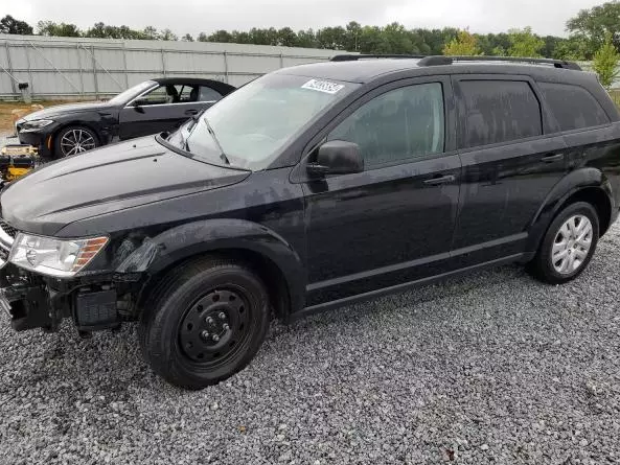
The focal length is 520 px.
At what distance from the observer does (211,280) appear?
277 cm

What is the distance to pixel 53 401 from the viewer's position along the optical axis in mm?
2794

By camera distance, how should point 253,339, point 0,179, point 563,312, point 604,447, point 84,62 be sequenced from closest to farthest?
1. point 604,447
2. point 253,339
3. point 563,312
4. point 0,179
5. point 84,62

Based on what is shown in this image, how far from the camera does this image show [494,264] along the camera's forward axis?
393 cm

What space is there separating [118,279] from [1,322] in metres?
1.54

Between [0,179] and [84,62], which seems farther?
[84,62]

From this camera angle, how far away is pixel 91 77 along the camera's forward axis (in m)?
22.8

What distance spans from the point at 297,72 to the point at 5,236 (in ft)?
7.15

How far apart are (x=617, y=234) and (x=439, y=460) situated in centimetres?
443

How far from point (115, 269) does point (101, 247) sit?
13 centimetres

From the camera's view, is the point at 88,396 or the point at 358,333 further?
the point at 358,333

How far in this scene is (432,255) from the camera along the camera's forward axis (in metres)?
3.55

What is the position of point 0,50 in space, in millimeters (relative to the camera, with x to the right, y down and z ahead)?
(-12674, -7450, 21130)

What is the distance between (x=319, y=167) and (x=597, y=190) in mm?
2692

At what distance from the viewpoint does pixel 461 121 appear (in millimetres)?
3509

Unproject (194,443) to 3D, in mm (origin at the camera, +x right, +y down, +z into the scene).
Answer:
(-561, 1030, 2539)

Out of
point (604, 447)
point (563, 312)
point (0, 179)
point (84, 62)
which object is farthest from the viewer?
point (84, 62)

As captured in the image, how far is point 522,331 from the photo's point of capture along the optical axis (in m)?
3.66

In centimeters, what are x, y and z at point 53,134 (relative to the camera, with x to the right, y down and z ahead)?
(-416, -160, 840)

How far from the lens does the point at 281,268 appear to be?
298 cm

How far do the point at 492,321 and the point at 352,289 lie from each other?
121 centimetres

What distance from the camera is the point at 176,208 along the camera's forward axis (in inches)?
106
